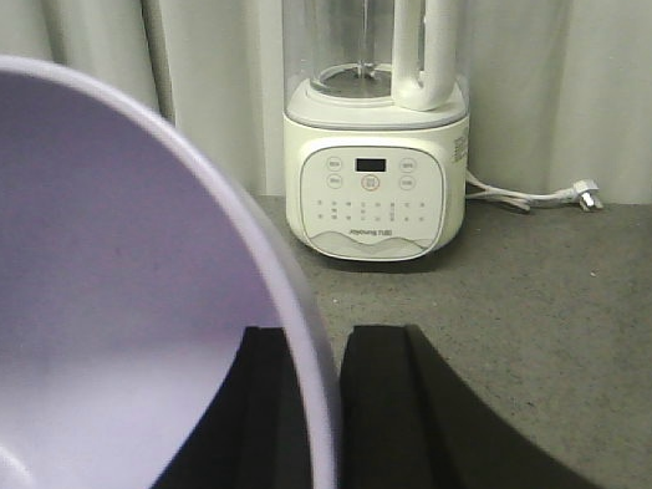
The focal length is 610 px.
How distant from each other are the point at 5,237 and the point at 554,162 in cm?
73.6

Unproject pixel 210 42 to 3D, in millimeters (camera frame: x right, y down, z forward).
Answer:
(-144, -252, 754)

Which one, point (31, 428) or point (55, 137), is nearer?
point (55, 137)

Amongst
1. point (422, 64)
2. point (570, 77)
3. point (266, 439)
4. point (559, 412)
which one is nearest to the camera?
point (266, 439)

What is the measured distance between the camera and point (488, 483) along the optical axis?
69mm

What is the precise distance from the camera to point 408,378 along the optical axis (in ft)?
0.325

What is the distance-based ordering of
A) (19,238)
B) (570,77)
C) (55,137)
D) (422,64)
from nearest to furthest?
1. (55,137)
2. (19,238)
3. (422,64)
4. (570,77)

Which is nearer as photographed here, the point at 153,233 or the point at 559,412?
the point at 153,233

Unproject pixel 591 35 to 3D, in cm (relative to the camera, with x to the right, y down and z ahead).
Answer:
(31.1, -24.5, 70.8)

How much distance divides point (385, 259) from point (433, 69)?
20.2 cm

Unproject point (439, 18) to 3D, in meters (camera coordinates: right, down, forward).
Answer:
(0.104, -0.208, 0.552)

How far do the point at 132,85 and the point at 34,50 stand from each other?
0.430 feet

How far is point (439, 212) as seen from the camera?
0.620 metres

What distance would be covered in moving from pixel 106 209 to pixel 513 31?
66.5cm

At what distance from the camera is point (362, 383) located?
0.318 ft

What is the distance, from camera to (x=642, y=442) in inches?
18.45

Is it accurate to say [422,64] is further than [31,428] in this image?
Yes

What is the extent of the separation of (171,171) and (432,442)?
0.078 metres

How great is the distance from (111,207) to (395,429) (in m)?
0.092

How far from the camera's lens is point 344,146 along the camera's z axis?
0.595 m

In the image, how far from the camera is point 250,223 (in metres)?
0.092

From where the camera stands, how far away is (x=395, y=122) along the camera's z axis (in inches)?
23.41

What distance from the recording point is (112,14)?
744 millimetres
